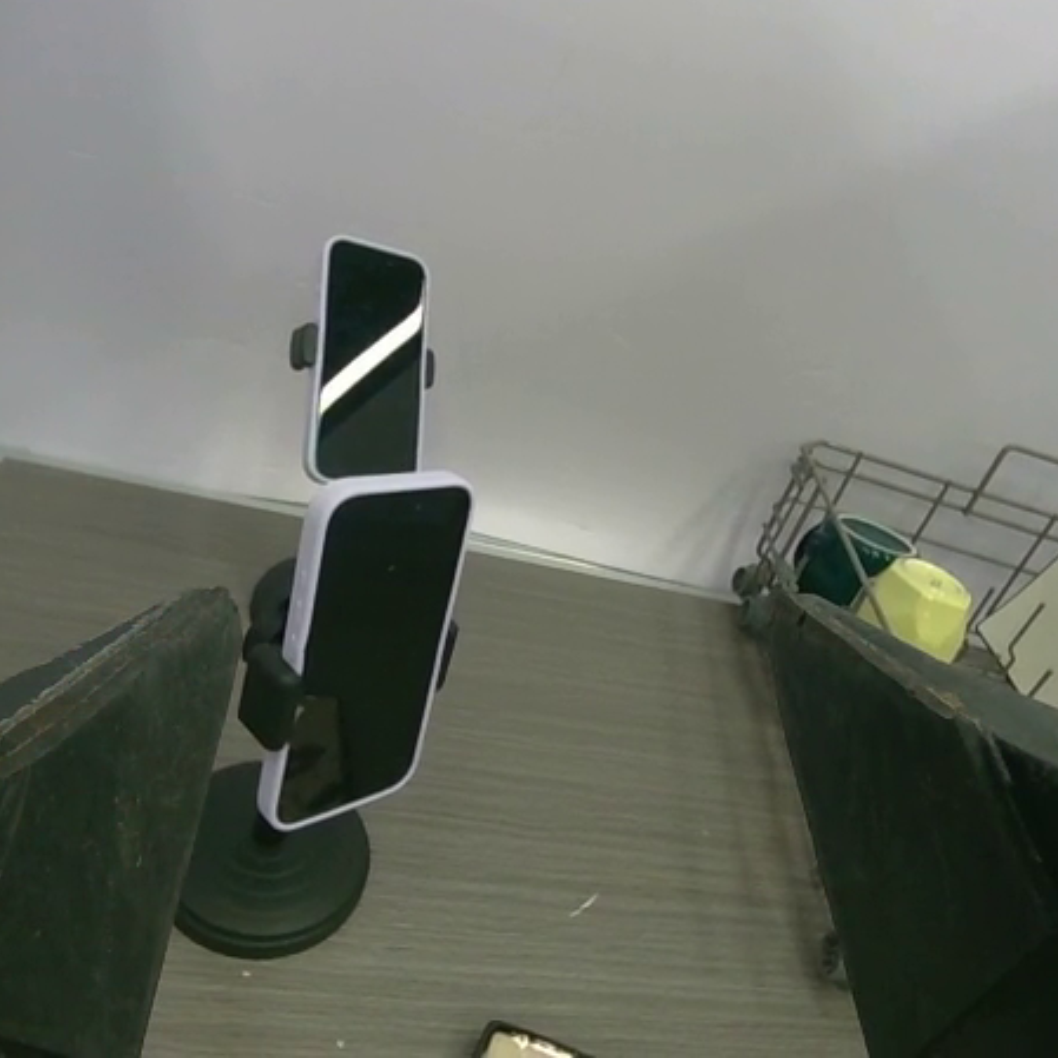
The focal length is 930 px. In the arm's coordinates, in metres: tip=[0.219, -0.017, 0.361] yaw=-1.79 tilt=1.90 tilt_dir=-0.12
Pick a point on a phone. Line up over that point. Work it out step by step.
Phone: at (364, 646)
Going straight down, the gripper lands: below the image
Error right in the image ≈ -0.012 m
Error up in the image ≈ 0.159 m
Image right, in the arm's axes = (cos(yaw), sin(yaw)) = (cos(-1.79), sin(-1.79)) = (-0.217, -0.976)
Image up, in the arm's axes = (-sin(yaw), cos(yaw)) = (0.976, -0.217)
Move = error right × image right + error up × image up = -0.012 × (-0.217, -0.976) + 0.159 × (0.976, -0.217) = (0.158, -0.023) m
Goal = tip + move = (0.219, -0.017) + (0.158, -0.023) = (0.377, -0.040) m
Distance to move = √(0.158² + (-0.023)²) = 0.160 m
Lined up before moving (within 0.02 m)? 0.160 ≥ 0.02, so no
